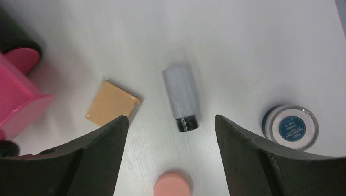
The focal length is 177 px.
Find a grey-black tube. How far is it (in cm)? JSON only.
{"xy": [181, 96], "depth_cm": 24.2}
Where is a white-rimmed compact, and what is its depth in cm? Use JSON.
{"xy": [291, 126], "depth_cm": 23.5}
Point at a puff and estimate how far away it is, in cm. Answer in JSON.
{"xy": [173, 184], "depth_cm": 25.9}
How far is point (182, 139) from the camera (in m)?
0.271
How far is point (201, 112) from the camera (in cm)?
26.8
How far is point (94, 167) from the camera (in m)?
0.085
